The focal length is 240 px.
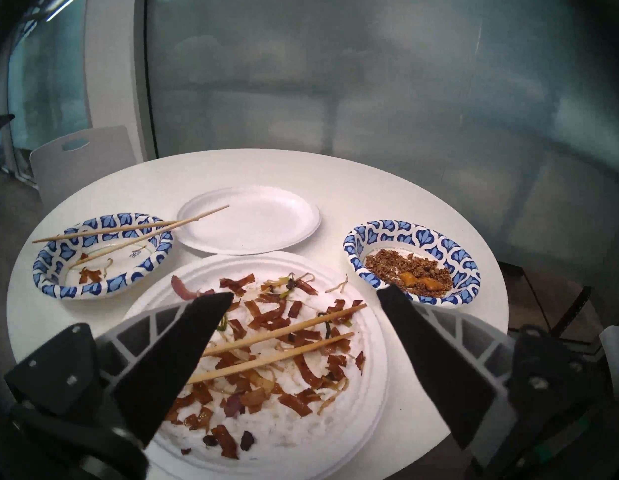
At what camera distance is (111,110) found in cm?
105.8

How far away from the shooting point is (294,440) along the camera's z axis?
0.548 feet

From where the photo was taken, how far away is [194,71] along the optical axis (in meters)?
0.899

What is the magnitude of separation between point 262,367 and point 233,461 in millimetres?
81

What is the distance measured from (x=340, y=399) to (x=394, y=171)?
0.825 meters

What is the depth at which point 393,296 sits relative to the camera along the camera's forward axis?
3.92 inches

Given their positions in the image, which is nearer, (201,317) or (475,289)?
(201,317)

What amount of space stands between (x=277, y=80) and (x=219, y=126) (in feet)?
1.109

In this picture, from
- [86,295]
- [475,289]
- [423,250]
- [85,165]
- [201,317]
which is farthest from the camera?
[85,165]

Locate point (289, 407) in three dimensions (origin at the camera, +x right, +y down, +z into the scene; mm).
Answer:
(-16, 139, 190)

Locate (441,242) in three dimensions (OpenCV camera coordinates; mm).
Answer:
(201, 4, 358)

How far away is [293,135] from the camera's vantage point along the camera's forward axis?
91.9cm

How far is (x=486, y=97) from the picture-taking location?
644 millimetres

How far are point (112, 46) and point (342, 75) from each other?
44.56 inches

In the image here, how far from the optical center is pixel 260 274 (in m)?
0.318

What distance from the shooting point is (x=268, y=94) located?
86.6 cm

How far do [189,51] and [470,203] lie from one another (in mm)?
1267

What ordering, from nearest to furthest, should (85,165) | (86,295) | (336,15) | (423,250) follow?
(86,295), (423,250), (336,15), (85,165)

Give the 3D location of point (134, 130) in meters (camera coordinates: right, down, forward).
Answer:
(-0.884, -0.551, 1.073)

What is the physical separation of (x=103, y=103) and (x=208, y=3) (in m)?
0.817

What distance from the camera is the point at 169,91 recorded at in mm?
979

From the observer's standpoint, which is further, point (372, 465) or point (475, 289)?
point (475, 289)

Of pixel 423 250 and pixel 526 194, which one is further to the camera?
pixel 526 194
